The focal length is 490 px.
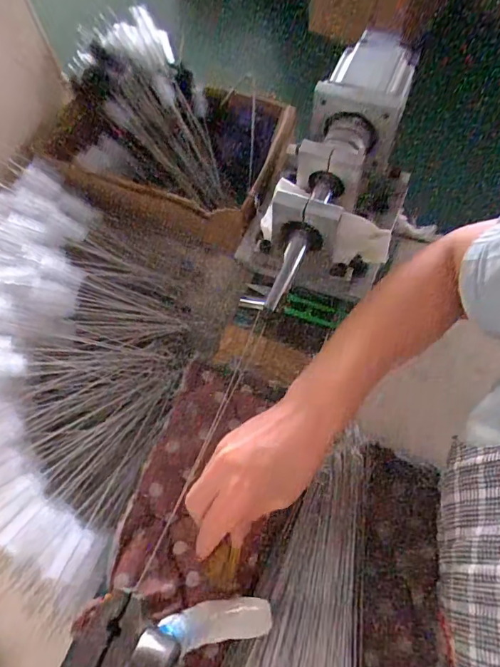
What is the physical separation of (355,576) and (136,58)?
639 millimetres

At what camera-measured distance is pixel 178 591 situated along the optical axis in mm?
395

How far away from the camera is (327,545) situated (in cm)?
44.6

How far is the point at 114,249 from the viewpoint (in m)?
0.550

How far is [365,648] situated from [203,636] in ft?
0.544

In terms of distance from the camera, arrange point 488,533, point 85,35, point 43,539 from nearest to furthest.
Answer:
point 488,533, point 43,539, point 85,35

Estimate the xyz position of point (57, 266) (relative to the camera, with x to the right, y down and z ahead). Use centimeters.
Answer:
(-18.6, -6.4, 47.2)

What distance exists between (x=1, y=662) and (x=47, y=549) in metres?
0.133

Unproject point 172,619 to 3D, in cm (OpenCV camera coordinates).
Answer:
(-5.1, 19.0, 32.4)

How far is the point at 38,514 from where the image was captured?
384 millimetres

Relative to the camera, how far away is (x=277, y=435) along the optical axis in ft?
1.135

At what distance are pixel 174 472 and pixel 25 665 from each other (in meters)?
0.198

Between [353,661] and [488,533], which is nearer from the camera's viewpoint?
[488,533]

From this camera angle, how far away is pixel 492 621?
271 millimetres

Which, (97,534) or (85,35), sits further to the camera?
(85,35)

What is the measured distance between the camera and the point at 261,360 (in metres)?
0.486

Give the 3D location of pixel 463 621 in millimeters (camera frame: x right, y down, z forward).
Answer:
(128, 173, 293)

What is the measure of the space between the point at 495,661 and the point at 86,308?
1.375ft

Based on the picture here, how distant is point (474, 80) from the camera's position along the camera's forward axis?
462mm

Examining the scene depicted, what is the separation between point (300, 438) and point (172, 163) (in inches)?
16.95

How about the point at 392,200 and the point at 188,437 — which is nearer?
the point at 188,437

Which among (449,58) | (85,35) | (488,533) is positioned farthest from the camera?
(85,35)

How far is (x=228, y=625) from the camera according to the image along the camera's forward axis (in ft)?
1.157
